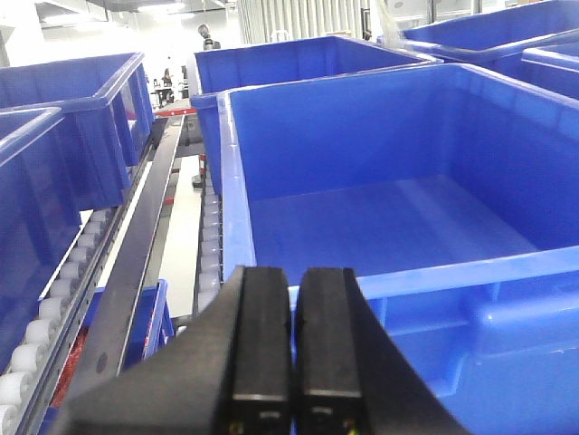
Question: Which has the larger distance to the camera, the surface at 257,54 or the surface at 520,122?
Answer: surface at 257,54

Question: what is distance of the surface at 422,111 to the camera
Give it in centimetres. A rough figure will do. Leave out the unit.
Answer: 61

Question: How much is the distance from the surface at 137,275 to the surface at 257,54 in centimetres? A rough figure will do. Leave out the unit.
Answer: 64

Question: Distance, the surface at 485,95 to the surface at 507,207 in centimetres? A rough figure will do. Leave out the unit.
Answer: 13

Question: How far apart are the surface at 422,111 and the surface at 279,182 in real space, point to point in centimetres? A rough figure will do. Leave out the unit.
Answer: 22

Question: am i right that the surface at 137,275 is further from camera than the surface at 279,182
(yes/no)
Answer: No.

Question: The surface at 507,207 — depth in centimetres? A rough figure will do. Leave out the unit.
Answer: 51

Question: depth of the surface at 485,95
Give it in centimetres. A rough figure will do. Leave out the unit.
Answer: 52

